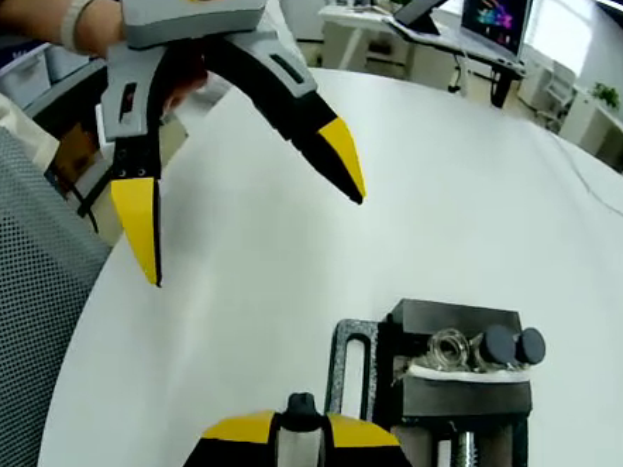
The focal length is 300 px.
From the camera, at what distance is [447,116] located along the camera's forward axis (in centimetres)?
41.9

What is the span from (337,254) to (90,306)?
191 mm

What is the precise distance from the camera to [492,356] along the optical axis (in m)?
0.107

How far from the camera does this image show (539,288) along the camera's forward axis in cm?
20.9

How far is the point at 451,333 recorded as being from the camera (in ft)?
0.423

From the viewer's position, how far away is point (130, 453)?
0.112m

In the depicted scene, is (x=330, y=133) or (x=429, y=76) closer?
(x=330, y=133)

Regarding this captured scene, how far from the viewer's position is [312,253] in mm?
216

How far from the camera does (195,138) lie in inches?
12.66

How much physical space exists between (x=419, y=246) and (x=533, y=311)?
0.118m

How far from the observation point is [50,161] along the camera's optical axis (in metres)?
0.184

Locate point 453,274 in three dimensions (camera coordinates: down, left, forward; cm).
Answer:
(2.9, -11.0, 21.2)

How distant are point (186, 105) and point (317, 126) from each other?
71.0cm

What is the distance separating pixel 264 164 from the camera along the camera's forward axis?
0.943ft

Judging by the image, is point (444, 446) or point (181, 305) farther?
point (181, 305)

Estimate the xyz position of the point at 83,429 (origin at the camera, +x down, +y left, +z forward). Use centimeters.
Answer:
(11.7, 14.1, 11.4)

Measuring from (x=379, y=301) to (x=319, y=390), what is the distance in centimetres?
7.2

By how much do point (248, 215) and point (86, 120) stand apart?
1723mm

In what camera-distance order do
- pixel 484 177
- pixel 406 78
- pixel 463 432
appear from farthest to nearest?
pixel 406 78
pixel 484 177
pixel 463 432

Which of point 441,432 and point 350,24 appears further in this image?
point 350,24

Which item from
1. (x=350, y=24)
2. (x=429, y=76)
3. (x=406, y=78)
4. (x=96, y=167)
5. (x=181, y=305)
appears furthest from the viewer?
(x=406, y=78)

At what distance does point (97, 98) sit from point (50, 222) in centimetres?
180.2

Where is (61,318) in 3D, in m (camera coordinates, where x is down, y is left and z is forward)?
(0.061, 0.200, 0.169)
